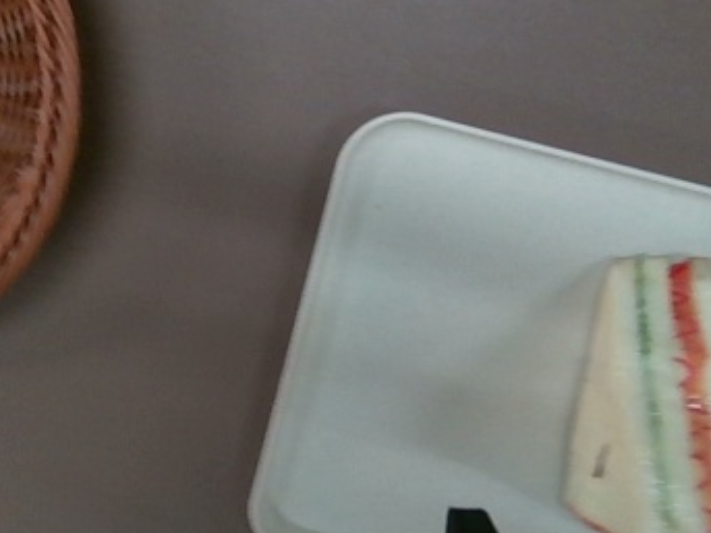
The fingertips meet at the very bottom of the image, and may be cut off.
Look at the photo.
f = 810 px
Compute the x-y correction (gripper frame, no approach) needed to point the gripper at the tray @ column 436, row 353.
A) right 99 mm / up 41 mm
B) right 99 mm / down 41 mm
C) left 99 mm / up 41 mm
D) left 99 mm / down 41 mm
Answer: B
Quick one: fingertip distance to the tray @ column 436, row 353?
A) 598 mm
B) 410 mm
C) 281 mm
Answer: C
